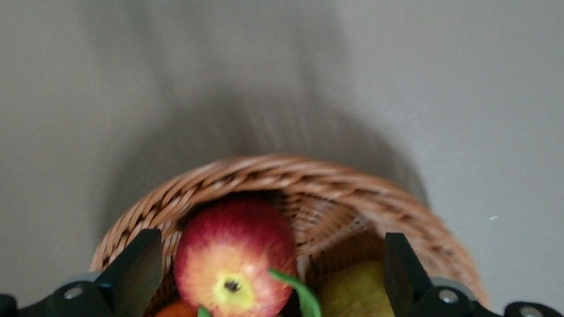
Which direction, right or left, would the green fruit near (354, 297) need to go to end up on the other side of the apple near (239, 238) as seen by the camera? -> left
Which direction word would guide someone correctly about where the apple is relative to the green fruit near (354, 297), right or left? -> left
